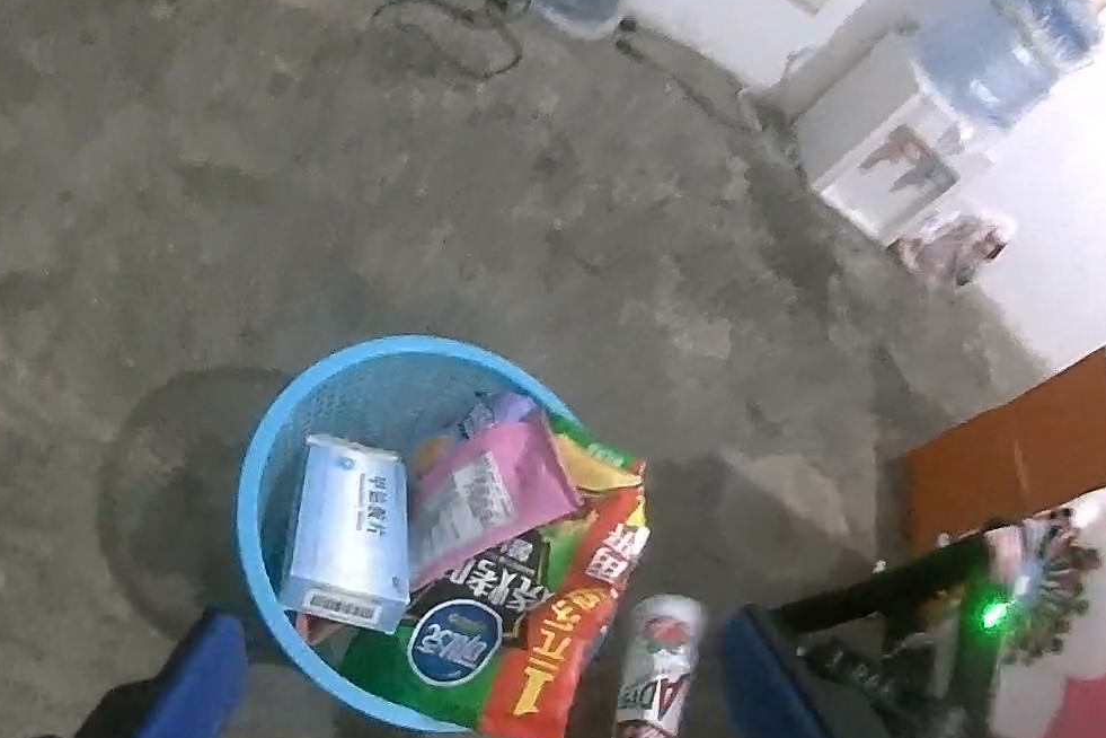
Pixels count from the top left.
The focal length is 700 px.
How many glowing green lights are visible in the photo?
There is one glowing green light.

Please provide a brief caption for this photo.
Assorted packaging on a concrete floor

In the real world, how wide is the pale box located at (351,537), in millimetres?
75 mm

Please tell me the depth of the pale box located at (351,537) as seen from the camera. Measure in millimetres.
418 mm

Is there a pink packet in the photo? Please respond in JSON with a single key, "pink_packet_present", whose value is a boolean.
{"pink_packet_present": true}

